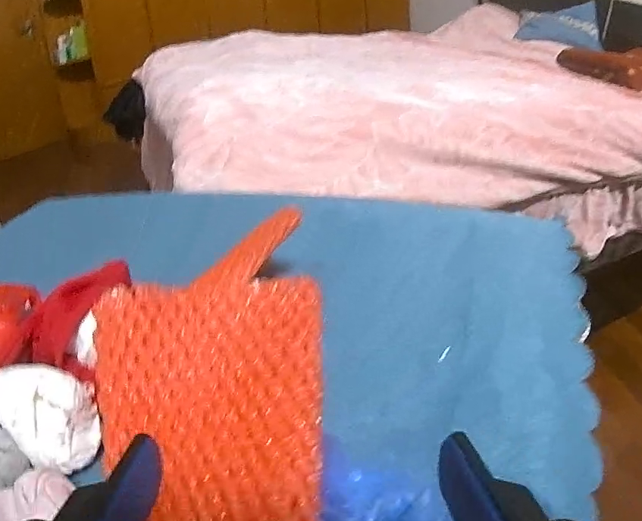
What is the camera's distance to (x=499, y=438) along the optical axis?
0.637ft

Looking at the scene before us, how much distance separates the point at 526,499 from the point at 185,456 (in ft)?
0.375

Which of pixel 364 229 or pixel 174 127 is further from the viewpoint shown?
pixel 174 127

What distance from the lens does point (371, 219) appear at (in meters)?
0.387

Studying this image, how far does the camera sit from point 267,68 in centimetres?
86.9

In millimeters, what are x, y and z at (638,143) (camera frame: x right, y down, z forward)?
(635, -259, 757)

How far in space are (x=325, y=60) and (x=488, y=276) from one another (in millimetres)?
999

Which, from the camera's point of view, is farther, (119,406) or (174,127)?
(174,127)

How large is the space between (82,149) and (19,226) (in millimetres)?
2683

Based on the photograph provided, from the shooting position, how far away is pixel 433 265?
0.323 metres

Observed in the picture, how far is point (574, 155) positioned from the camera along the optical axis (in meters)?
0.696

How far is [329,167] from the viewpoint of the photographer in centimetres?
57.9

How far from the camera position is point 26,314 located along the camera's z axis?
0.266 m

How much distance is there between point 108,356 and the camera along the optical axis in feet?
0.586

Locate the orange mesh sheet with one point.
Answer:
(216, 450)

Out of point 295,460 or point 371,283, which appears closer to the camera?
point 295,460

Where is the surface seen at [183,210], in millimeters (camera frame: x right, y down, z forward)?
(-131, -50, 432)

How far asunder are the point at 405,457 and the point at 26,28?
362.8 centimetres
